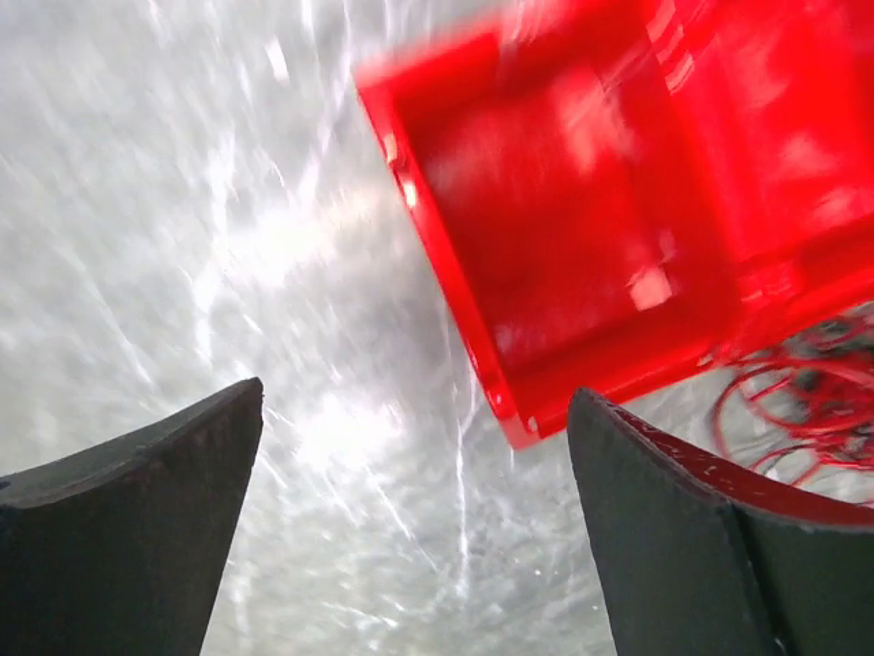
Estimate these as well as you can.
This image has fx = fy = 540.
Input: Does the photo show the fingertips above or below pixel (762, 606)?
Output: Above.
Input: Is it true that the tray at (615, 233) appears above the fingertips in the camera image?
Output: Yes.
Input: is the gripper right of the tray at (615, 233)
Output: No.
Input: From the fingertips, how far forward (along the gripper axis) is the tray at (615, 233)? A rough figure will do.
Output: 14 cm.
